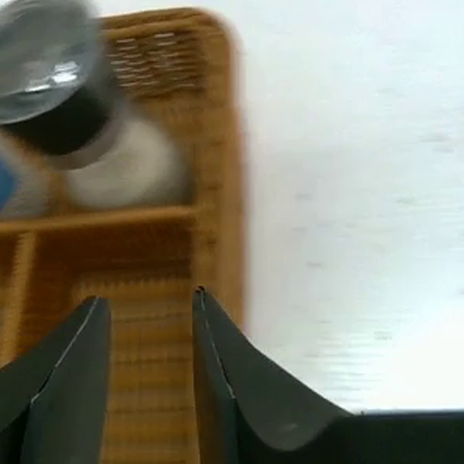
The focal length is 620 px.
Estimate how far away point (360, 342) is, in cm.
29.3
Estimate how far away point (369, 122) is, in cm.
34.2
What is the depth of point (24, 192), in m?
0.340
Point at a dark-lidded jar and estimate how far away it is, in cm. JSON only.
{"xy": [36, 75], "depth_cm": 23.2}
